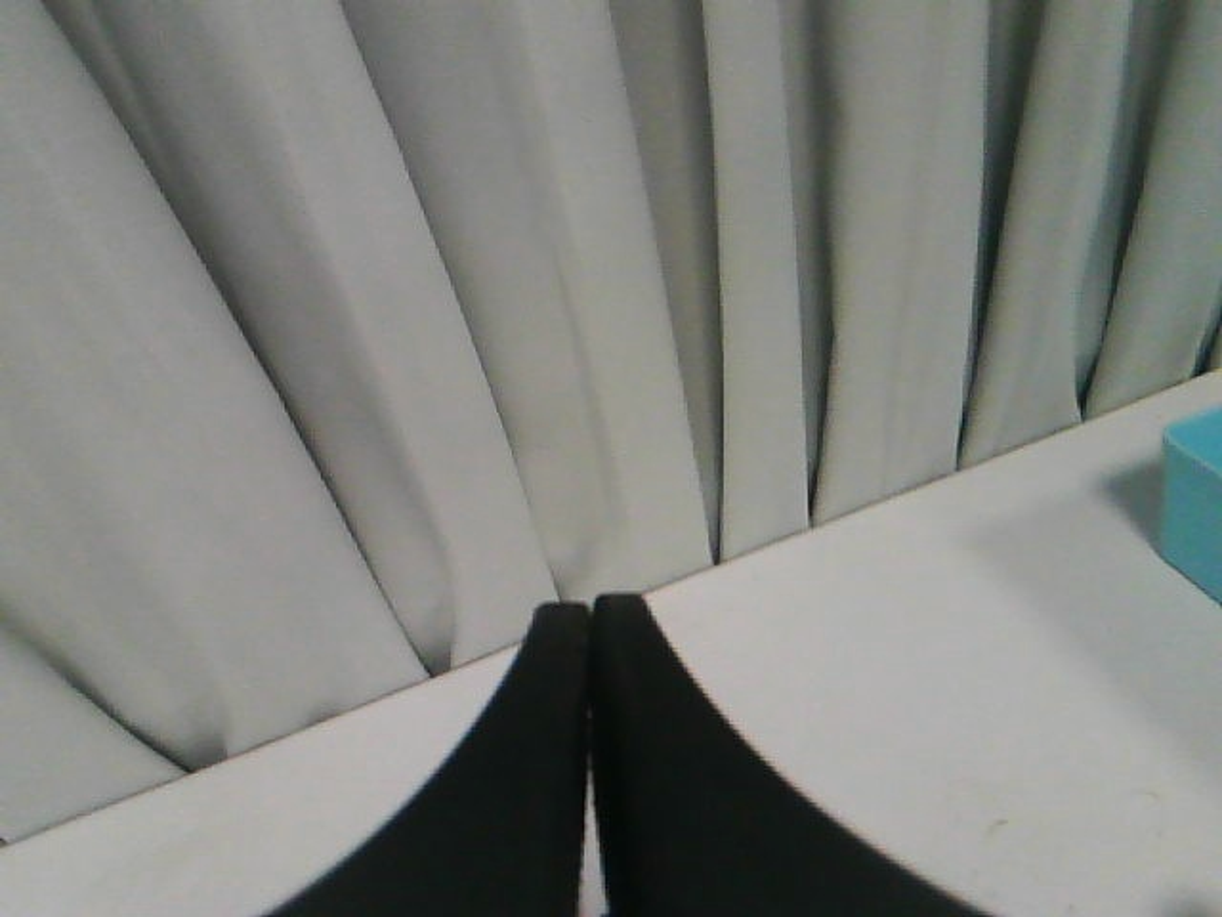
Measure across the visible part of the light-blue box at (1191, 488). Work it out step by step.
Real size ~ 10.1 cm
Edges: (1191, 417), (1191, 579)
Size in the image = 579 - 417 = 162 px
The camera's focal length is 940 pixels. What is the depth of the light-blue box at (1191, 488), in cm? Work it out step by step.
Depth = focal length * real size / size in the image = 940 * 10.1 / 162 = 58.6 cm
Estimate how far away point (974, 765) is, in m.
0.53
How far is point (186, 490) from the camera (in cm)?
47.7
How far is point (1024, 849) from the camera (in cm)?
48.9
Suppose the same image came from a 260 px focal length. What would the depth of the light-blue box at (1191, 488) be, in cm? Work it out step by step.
Depth = focal length * real size / size in the image = 260 * 10.1 / 162 = 16.2 cm
